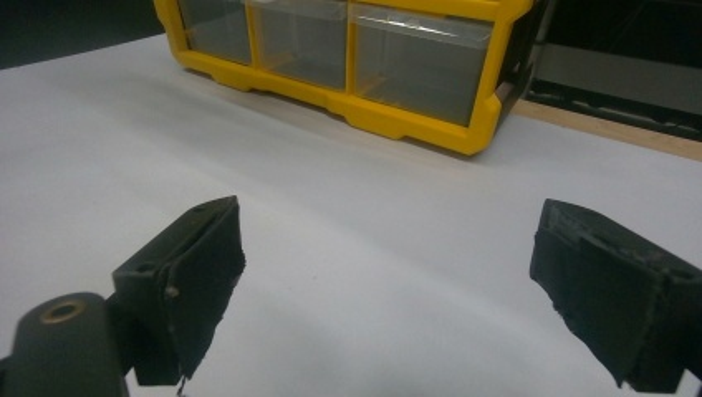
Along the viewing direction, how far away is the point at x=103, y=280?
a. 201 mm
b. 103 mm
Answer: a
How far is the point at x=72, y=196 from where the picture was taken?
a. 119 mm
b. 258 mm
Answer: b
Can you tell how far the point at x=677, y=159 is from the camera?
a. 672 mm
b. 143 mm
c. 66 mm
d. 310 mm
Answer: d
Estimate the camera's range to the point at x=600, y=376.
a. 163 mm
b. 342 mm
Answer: a
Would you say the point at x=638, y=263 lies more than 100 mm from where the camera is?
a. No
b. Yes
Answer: a
